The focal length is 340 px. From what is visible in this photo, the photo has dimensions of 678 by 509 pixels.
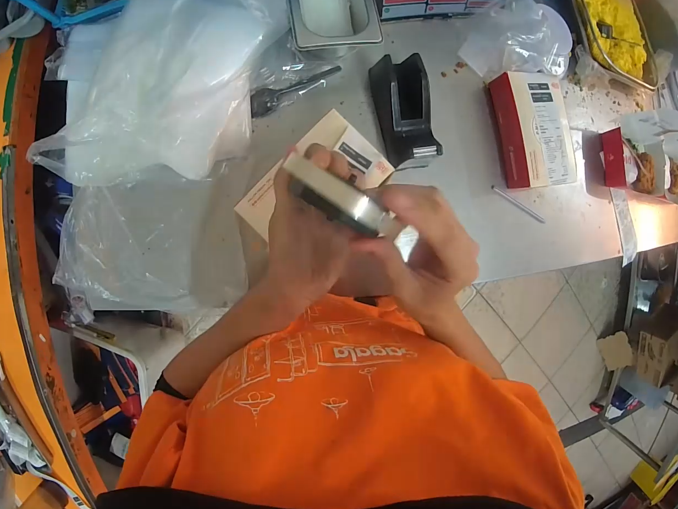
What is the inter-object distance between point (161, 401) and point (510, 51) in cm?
70.0

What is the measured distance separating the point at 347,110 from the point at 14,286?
71.3 cm

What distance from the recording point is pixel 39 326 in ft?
1.644

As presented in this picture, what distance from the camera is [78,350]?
999 mm

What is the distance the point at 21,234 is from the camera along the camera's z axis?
1.481 feet

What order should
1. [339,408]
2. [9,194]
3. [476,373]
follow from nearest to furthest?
1. [339,408]
2. [476,373]
3. [9,194]

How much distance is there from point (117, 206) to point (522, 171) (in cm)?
60.6

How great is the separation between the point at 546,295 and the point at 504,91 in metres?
1.291

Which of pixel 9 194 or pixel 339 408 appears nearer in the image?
pixel 339 408

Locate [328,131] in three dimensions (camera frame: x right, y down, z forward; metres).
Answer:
(-0.012, -0.148, 0.392)

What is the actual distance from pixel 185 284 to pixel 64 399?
0.523 m

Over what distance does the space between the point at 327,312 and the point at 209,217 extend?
0.758ft

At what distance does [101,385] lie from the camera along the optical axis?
98.5 cm

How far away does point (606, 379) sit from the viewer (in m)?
1.441

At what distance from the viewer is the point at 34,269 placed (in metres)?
0.496

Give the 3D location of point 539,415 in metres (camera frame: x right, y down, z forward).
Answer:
(0.231, 0.182, 0.302)

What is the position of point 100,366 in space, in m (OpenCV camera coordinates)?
(-0.885, 0.438, 0.995)

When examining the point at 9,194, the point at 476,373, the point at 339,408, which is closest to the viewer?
the point at 339,408

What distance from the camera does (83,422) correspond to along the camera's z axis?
98.0cm

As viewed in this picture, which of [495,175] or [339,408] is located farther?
[495,175]

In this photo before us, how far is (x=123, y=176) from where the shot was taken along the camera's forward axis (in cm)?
40.9

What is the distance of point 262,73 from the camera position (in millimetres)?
426
